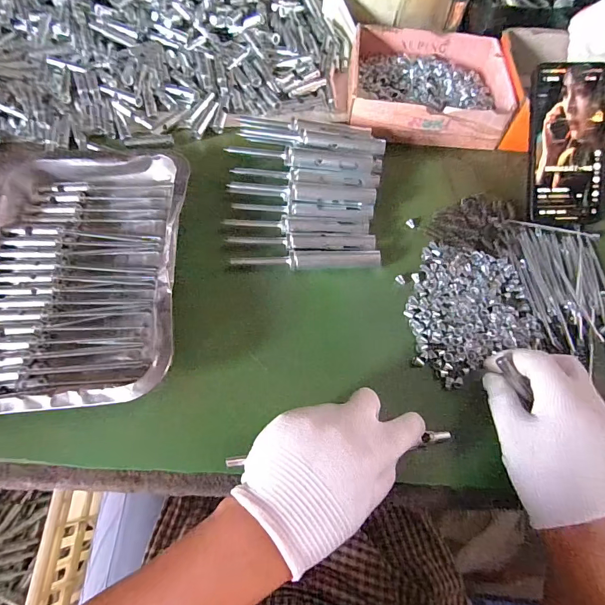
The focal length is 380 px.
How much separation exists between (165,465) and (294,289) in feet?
0.598

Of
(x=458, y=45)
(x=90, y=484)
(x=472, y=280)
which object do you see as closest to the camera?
(x=90, y=484)

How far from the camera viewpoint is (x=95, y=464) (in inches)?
11.87

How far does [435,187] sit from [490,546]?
0.444 metres

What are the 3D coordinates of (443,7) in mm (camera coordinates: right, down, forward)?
(166, -347, 443)

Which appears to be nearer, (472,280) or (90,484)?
(90,484)

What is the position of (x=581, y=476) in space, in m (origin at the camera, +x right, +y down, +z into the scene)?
(0.178, 0.111, 0.235)

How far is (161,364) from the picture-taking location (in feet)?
0.971

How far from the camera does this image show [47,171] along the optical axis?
0.392 m

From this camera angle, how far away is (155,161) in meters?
0.394

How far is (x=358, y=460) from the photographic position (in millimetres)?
233

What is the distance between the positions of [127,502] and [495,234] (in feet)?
1.561

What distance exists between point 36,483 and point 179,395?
0.123 m

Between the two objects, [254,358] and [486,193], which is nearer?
[254,358]

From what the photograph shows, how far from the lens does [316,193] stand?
38.3cm

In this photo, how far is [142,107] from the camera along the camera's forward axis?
1.446 feet

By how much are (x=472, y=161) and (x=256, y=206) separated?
0.251 metres

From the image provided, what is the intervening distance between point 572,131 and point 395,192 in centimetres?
18.2

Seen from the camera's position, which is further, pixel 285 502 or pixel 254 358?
pixel 254 358

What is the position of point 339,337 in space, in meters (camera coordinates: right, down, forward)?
(0.034, 0.032, 0.344)

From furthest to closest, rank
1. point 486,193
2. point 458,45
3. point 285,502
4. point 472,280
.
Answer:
point 458,45 > point 486,193 > point 472,280 > point 285,502

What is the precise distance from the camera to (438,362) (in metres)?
0.330

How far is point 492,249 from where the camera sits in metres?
0.374
